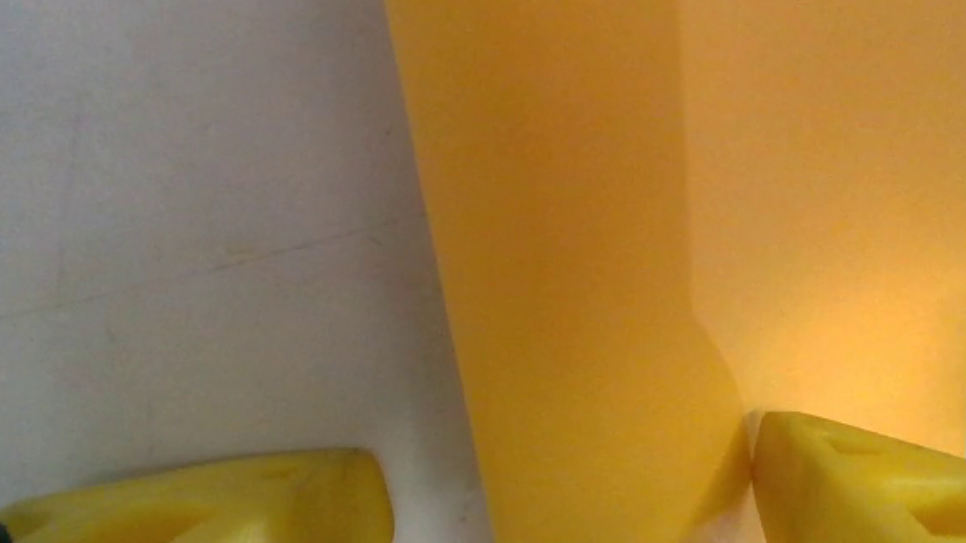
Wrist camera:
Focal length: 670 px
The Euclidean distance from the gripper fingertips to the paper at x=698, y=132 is 4.9 centimetres.
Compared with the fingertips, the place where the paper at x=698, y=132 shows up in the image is higher.
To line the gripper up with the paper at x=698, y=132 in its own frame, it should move 2.1 centimetres to the right and 4.2 centimetres up.
